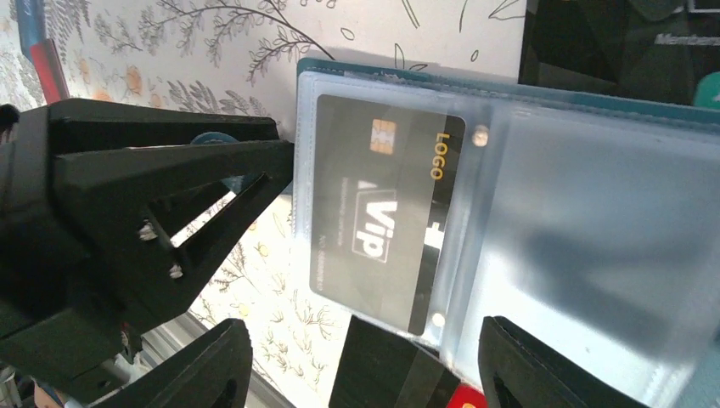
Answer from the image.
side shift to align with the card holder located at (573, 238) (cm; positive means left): -5.4
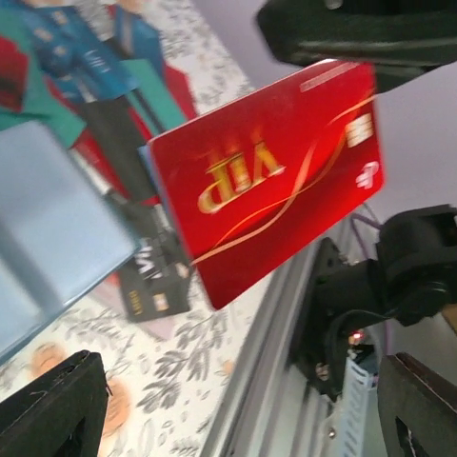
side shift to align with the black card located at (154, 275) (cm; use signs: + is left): 6.0
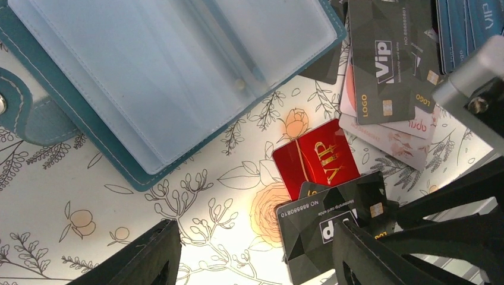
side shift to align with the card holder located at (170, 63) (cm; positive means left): 4.3
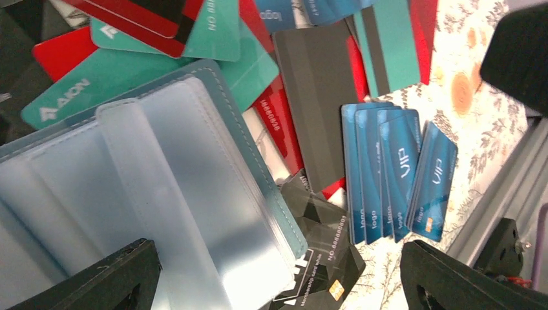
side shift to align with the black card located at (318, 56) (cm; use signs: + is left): -2.1
